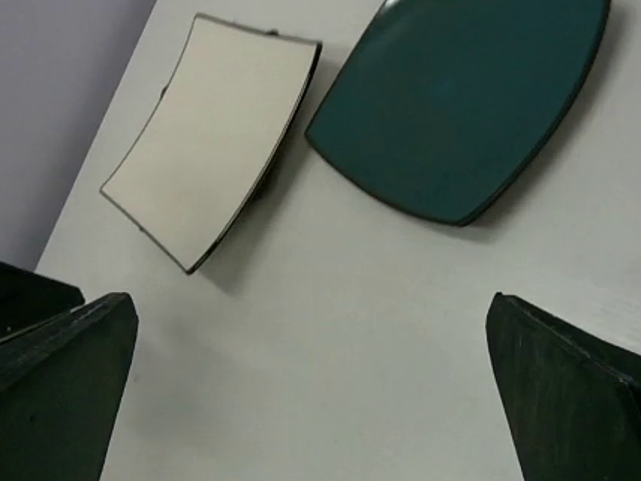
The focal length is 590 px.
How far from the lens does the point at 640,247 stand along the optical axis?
0.313 meters

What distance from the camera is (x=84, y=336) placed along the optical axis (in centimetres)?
11.9

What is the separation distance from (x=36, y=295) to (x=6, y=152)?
0.437 m

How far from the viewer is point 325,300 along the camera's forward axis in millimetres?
431

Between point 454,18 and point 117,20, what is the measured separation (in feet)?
1.762

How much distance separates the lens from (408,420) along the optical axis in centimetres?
36.3

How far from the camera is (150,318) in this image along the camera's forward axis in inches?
21.74

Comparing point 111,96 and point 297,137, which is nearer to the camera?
point 297,137

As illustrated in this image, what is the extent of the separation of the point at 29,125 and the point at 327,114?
0.470 meters

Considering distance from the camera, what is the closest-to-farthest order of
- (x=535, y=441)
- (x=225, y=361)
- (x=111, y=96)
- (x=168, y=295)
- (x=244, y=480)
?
1. (x=535, y=441)
2. (x=244, y=480)
3. (x=225, y=361)
4. (x=168, y=295)
5. (x=111, y=96)

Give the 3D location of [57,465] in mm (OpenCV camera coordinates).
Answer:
(-48, 41, 106)

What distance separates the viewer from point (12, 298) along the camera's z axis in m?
0.364

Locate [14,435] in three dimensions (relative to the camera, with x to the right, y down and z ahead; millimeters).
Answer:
(-48, 30, 91)

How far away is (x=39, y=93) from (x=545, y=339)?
766 mm

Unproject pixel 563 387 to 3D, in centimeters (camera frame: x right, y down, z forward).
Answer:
(4.3, 2.6, 10.4)

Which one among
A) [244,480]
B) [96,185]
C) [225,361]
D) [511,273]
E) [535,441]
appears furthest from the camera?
[96,185]

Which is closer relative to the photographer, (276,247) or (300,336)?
(300,336)

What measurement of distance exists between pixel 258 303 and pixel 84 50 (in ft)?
1.603

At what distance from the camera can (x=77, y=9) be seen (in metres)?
0.738

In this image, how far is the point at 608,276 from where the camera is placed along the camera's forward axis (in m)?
0.318

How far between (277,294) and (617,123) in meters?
0.263

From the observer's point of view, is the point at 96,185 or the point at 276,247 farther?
the point at 96,185

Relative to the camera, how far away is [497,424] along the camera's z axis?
330 mm
